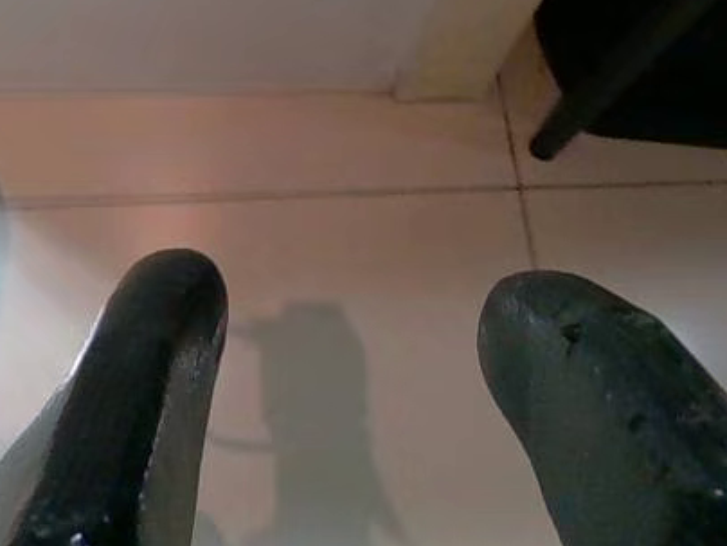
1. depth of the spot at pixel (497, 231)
About 0.751 m.
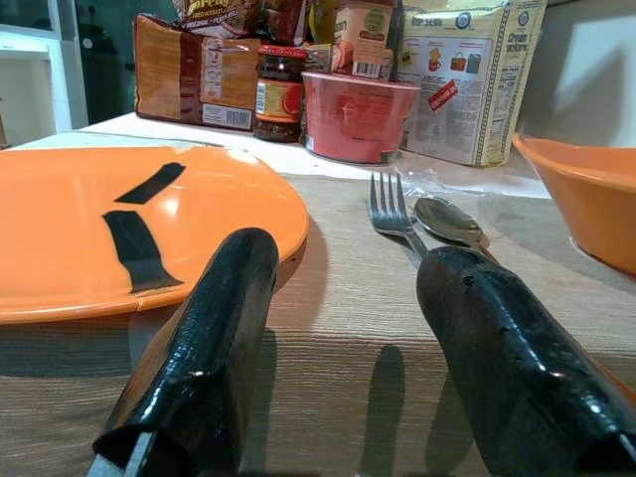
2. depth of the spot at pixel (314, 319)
About 0.158 m.
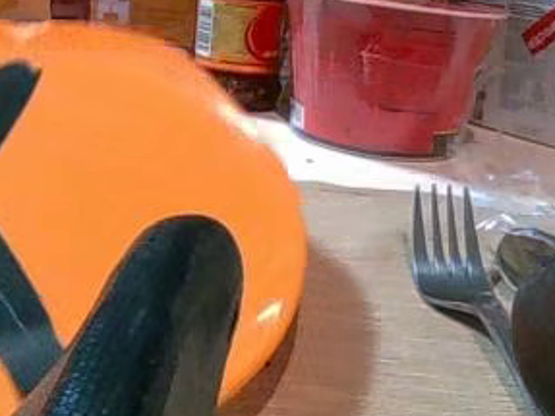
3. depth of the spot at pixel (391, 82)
About 0.424 m.
